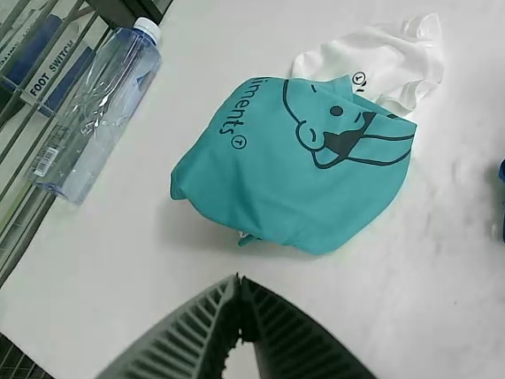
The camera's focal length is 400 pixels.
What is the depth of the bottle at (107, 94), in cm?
47.3
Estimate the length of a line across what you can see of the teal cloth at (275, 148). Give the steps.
True size ≈ 16.1 cm
Opposite edges: (219, 108), (373, 218)
Size in the image = sqrt((373 - 219)^2 + (218 - 108)^2) = 189 px
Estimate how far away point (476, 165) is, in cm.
29.7
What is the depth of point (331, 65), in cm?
38.1
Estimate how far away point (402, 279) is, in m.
0.28
